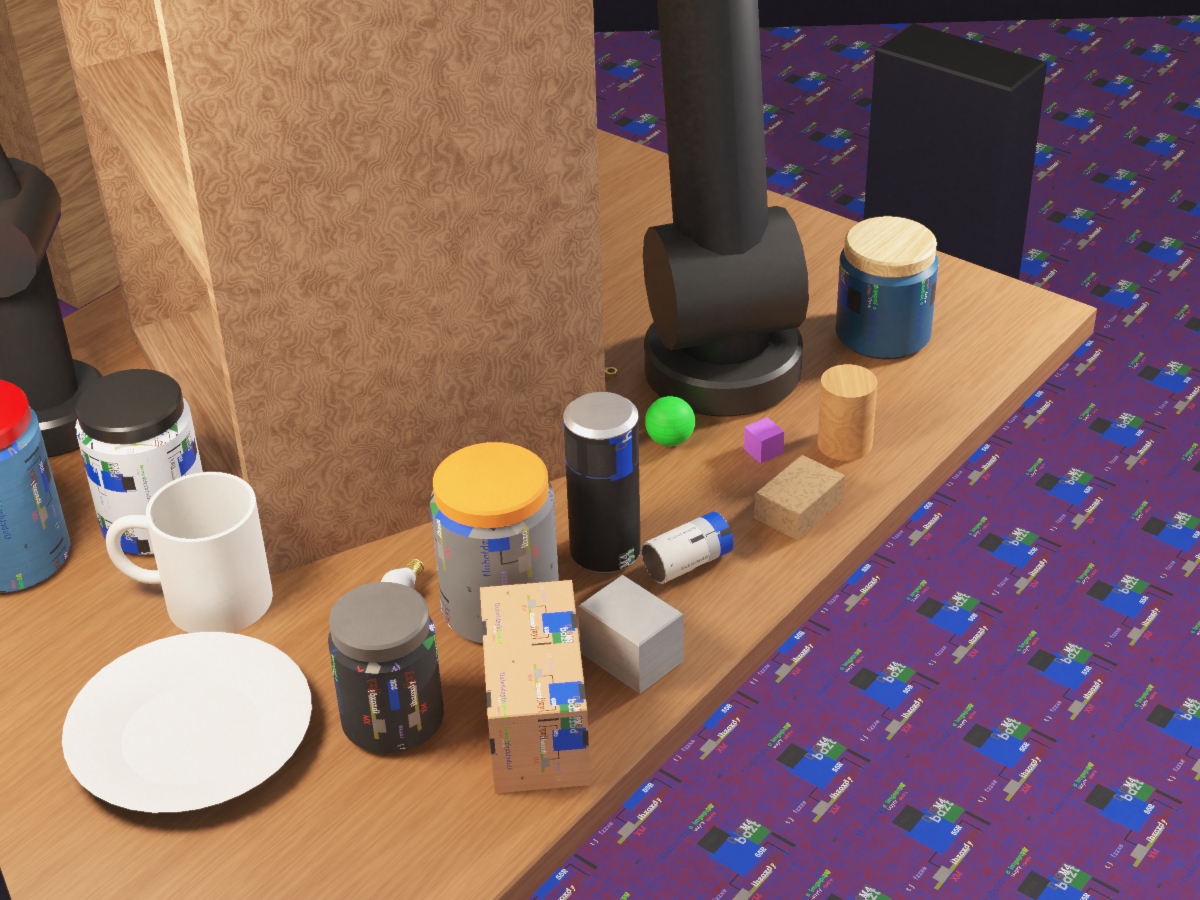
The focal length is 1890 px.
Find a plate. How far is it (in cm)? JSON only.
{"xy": [186, 722], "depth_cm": 128.6}
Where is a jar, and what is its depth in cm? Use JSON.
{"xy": [887, 288], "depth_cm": 155.0}
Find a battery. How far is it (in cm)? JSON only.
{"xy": [687, 547], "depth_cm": 137.6}
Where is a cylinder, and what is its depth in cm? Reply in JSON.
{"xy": [847, 412], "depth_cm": 146.6}
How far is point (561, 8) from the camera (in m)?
1.251
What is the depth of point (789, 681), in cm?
253.2
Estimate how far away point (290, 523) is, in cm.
138.7
